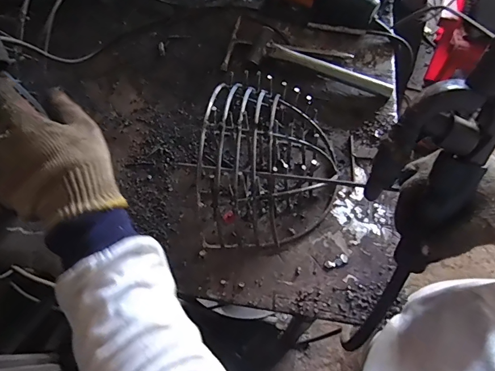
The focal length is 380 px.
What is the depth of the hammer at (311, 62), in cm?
63.4
